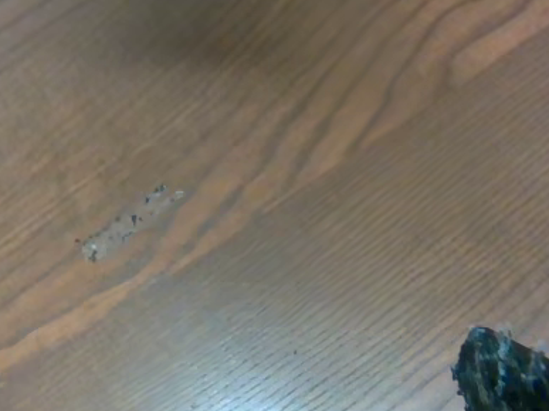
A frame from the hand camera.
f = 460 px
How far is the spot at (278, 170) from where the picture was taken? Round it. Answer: Somewhere near 12 inches.
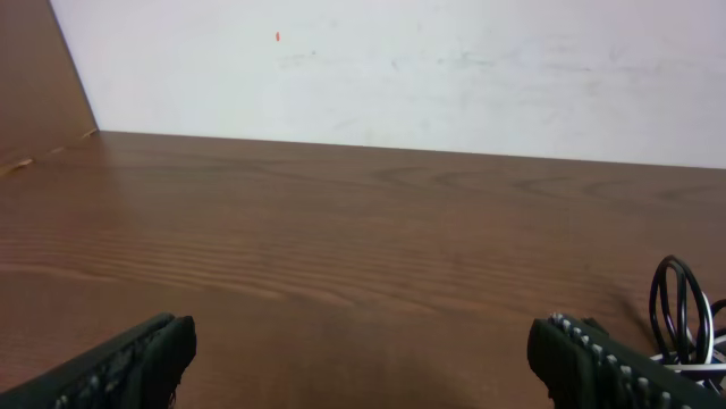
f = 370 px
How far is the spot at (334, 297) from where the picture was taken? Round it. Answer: Somewhere near 13 inches.
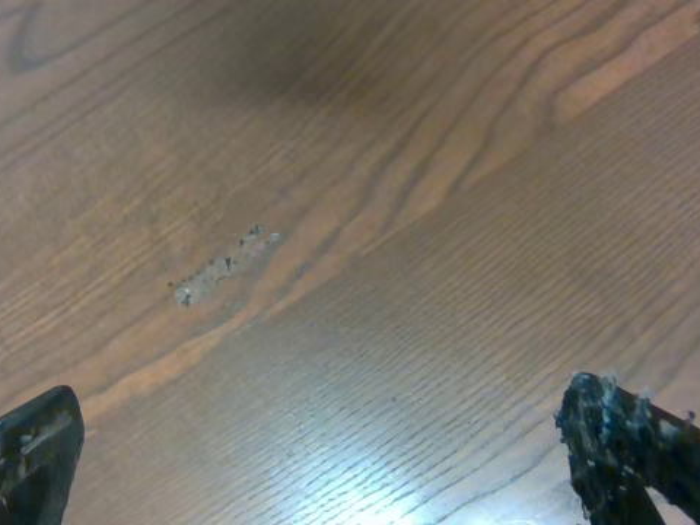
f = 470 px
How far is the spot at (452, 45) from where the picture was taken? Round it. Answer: Somewhere near 12 inches.
